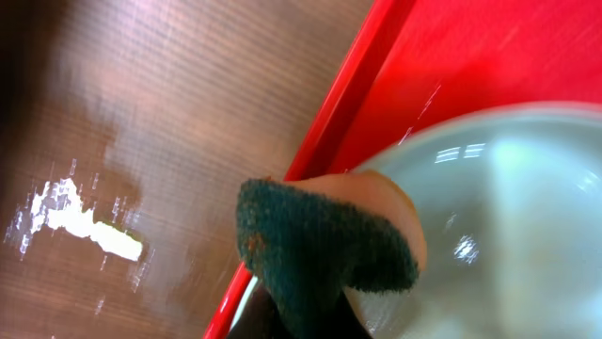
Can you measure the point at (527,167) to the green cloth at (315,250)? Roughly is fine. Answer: About 9 centimeters
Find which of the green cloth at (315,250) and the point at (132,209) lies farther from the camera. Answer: The point at (132,209)
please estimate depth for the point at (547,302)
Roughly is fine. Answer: About 12 centimeters
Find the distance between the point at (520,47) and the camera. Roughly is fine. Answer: About 10 centimeters
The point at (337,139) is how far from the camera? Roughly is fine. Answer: About 10 centimeters
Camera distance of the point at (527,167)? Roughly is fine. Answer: About 11 centimeters
